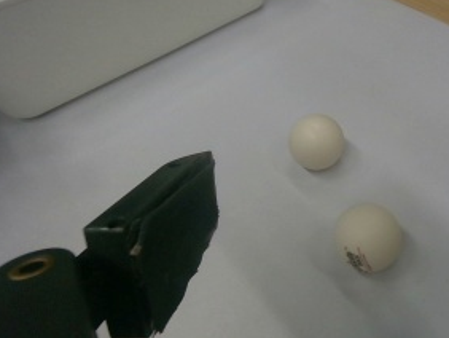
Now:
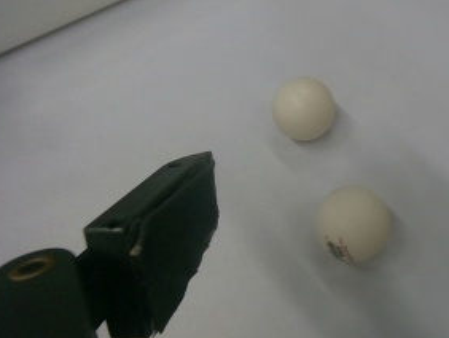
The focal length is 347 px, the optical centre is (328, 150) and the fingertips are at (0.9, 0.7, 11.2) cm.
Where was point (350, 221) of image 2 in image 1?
[367, 231]
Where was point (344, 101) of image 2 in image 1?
[352, 136]
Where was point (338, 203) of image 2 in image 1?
[354, 216]
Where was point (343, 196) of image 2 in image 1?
[358, 211]
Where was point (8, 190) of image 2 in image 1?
[51, 224]
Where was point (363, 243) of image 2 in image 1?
[377, 253]
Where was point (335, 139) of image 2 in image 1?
[345, 168]
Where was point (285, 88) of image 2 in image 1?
[300, 124]
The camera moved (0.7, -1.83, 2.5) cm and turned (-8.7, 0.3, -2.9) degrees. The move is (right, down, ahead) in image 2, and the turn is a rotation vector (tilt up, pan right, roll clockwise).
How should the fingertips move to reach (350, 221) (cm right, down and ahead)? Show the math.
In image 1: (367, 231)
Lens distortion: small
With the camera's turn undone = (367, 231) rotated by (8.7, -0.3, 2.9) degrees = (362, 179)
Parallax in y = 179 - 221 = -42 px
Pixels from centre = 179 - 150 = 29 px
Depth = (focal length * move down - pixels from centre * move ahead) / parallax = (347 * (-1.83) - 29 * 2.5) / (-42) = (-635.01 - 72.5) / (-42) = -707.51 / (-42) = 16.8 cm
Right of the camera = (x - centre x) * depth / focal length = (350 - 328) * 16.8 / 347 = 1.1 cm
Down from the camera = (y - centre y) * depth / focal length = (221 - 150) * 16.8 / 347 = 3.4 cm
Offset = (right, down, depth) - fingertips = (1.1, 3.4, 16.8) - (0.9, 0.7, 11.2) = (0.2, 2.7, 5.6) cm
Would the fingertips close on that exact spot? no
